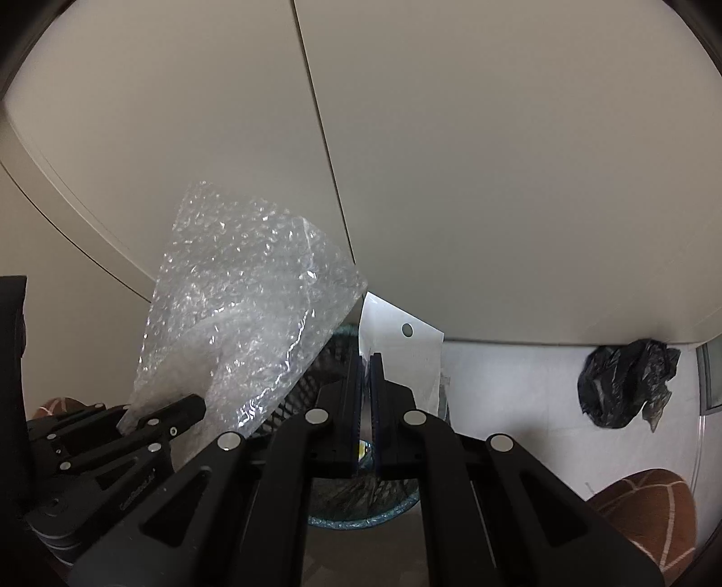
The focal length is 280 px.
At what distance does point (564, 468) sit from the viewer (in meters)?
0.43

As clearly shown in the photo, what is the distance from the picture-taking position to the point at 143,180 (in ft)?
0.65

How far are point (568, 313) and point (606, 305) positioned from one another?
6.6 centimetres

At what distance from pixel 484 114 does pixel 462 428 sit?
1.836ft

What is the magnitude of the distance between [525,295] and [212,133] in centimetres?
37.3

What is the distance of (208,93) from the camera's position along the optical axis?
0.409 feet

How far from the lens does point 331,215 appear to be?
9.38 inches

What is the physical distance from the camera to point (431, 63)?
0.10 metres

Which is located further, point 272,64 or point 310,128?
point 310,128

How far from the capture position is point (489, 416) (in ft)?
1.69

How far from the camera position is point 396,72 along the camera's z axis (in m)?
0.11

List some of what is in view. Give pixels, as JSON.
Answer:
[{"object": "mesh wastebasket", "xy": [361, 515]}, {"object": "clear plastic packet", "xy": [397, 337]}]

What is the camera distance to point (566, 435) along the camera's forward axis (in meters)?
0.47

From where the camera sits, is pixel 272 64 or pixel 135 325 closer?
pixel 272 64

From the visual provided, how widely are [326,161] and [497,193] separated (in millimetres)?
128

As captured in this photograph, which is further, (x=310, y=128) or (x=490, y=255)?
(x=490, y=255)

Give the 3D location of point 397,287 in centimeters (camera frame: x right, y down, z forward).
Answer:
(3.6, -0.9, 34.4)

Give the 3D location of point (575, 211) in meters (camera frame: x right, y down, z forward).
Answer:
(0.169, -0.067, 0.174)
